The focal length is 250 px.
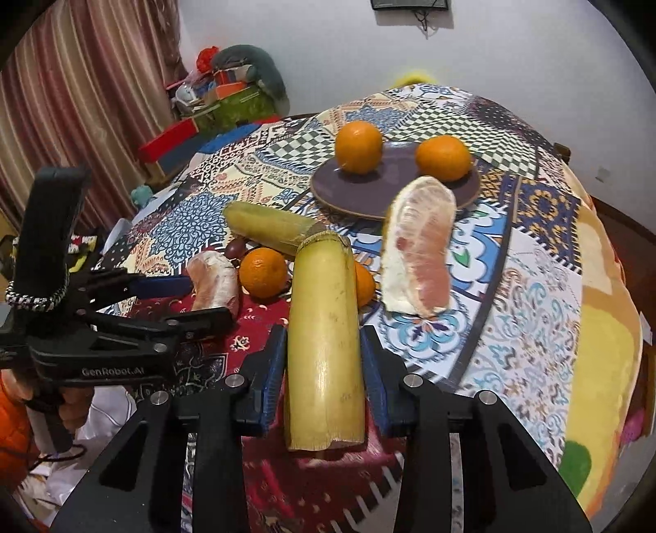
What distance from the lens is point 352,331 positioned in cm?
10.9

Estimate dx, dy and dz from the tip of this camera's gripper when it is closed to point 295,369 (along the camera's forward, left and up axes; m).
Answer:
(-0.029, 0.011, -0.004)

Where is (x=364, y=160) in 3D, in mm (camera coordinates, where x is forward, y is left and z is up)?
(264, -50, 125)

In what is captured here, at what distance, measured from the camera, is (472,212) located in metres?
0.212

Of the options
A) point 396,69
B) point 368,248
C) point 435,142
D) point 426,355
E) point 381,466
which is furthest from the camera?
point 396,69

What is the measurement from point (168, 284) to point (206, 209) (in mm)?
138

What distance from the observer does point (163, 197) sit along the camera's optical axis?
29.17 inches

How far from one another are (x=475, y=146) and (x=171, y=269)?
462 mm

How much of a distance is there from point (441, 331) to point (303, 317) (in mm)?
93

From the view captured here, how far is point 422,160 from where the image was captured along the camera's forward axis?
24.1cm

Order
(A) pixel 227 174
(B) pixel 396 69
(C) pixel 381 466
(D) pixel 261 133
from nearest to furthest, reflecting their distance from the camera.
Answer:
(C) pixel 381 466, (A) pixel 227 174, (D) pixel 261 133, (B) pixel 396 69

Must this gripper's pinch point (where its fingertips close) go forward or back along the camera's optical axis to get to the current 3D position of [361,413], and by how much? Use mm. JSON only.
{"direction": "back", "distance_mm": 37}

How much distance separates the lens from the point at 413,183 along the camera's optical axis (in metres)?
0.182

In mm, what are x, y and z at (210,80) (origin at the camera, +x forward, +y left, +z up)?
(1265, 762, 1325)

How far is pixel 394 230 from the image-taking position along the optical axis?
167 mm

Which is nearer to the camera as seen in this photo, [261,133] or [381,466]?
[381,466]

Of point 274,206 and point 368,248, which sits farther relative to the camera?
point 274,206

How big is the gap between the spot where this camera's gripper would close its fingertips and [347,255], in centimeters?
4.8

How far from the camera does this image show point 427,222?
170 mm

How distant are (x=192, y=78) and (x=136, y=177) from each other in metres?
0.859

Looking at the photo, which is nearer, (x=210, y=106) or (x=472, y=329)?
(x=472, y=329)

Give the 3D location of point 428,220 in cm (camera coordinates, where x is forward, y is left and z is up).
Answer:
(17.1, -7.9, 3.7)

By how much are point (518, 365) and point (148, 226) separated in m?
0.491

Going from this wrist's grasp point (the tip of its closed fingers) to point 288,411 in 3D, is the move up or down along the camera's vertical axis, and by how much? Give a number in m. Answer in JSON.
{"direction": "down", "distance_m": 0.022}

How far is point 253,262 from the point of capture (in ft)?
0.589

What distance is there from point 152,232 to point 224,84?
1539 mm

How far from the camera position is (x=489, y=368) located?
11.9 centimetres
